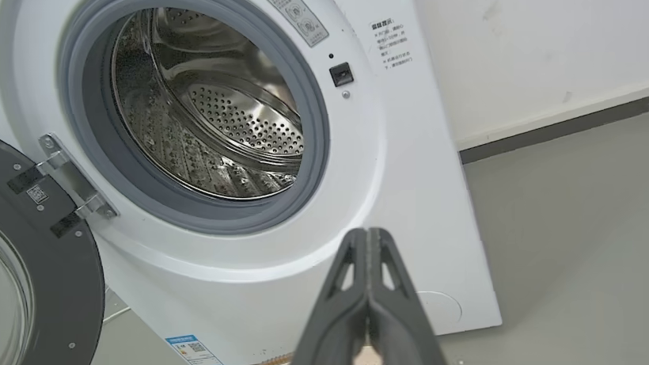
Q1. Tell me the distance from the camera to the spot at pixel (108,327).
(A) 70.9 cm (B) 118.7 cm (C) 42.3 cm
A1. B

Q2. Is it the spot at pixel (214,159) or the spot at pixel (85,282) that's closer to the camera?
(A) the spot at pixel (214,159) (B) the spot at pixel (85,282)
A2. B

Q3. farther from camera: the spot at pixel (275,22) or the spot at pixel (280,278)?
(A) the spot at pixel (280,278) (B) the spot at pixel (275,22)
A3. A

Q4. Which object lies further away from the lens, the spot at pixel (42,283) or the spot at pixel (149,63)?
(A) the spot at pixel (42,283) (B) the spot at pixel (149,63)
A4. B

Q5. need distance the spot at pixel (42,283) to the spot at pixel (214,159)
(A) 25.0 cm (B) 43.0 cm (C) 74.1 cm
A5. B

Q6. I'm wondering how far the spot at pixel (280,278) is from the spot at pixel (275,22).
(A) 22.6 cm (B) 36.2 cm
A6. B

Q7. Judging from the image, how far is the spot at pixel (149,63) from the spot at pixel (108,327)?
(A) 120.3 cm (B) 81.1 cm
A7. B

